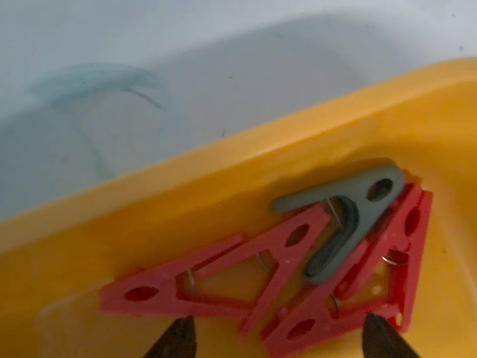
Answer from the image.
Query: In what sideways direction, relative to this photo, does the teal clothespin at column 365, row 193 have to be moved to line up with the gripper?
Result: Left.
Query: Which sideways direction is toward the red clothespin at column 400, row 241 for the gripper, left or right?
Result: Right.
Query: If the gripper travels 2 centimetres the way it's pointing, do its fingertips pass the point level with the teal clothespin at column 365, row 193?
Result: Nope.
Query: Would a 1 centimetre advance of the gripper leave its fingertips short of the spot where they're even with the red clothespin at column 400, row 241?
Result: Yep.
